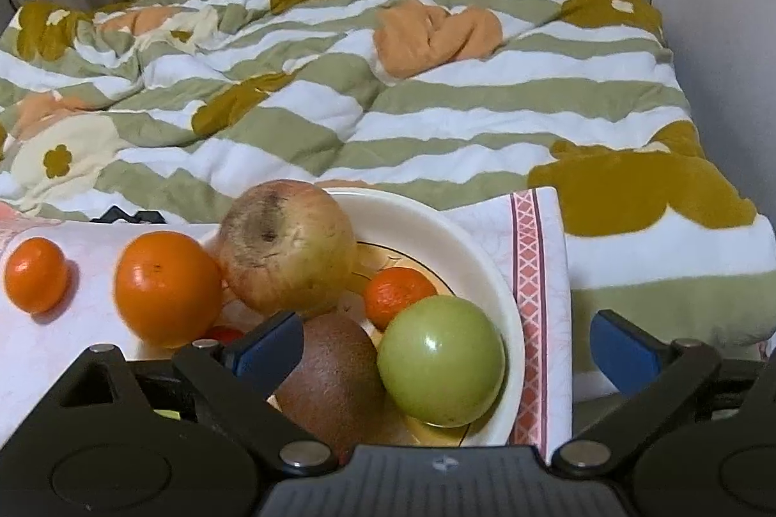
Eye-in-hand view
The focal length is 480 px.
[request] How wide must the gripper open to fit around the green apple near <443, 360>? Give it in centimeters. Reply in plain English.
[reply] Something like 5.3 centimeters.
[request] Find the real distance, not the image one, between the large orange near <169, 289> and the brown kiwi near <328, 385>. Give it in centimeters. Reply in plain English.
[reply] Straight line: 8.6 centimeters.
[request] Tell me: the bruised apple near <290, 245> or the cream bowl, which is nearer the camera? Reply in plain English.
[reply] That would be the bruised apple.
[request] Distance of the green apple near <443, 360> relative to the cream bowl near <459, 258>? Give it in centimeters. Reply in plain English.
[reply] 7.2 centimeters or so.
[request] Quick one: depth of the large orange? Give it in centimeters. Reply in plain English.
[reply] 19.1 centimeters from the camera.
